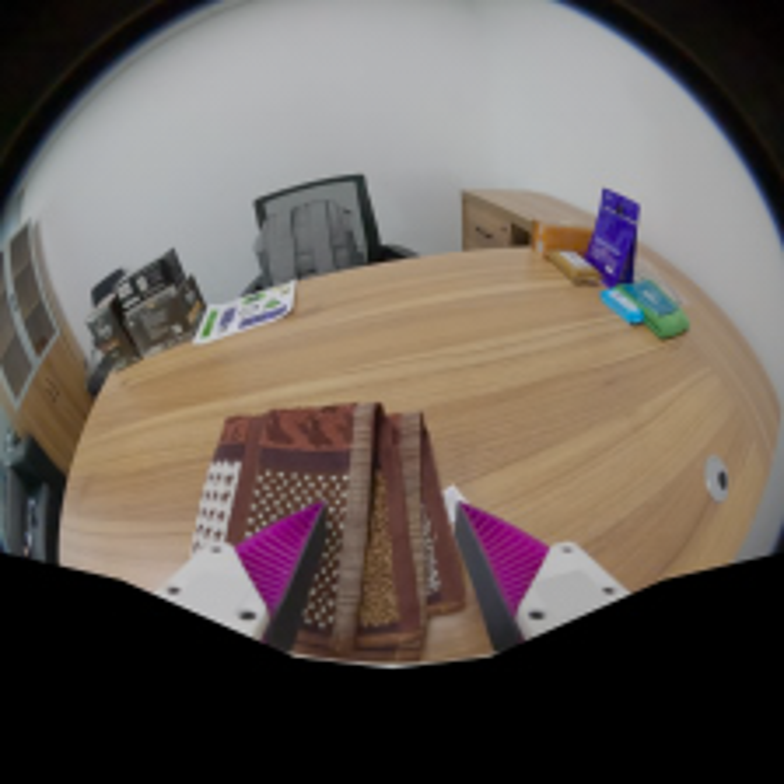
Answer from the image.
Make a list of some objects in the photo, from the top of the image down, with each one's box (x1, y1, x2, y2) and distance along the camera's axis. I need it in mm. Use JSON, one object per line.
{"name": "black mesh office chair", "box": [242, 175, 416, 294], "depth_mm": 843}
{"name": "purple pouch bag", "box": [584, 189, 640, 287], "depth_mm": 410}
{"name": "gray backpack", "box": [256, 200, 368, 287], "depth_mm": 840}
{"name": "brown cardboard box", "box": [532, 224, 592, 256], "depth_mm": 515}
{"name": "black box", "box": [126, 276, 206, 357], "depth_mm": 418}
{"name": "white printed paper", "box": [192, 280, 298, 343], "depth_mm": 494}
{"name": "blue tissue packet", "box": [598, 290, 644, 326], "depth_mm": 394}
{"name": "brown patterned cloth", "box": [192, 402, 466, 662], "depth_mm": 177}

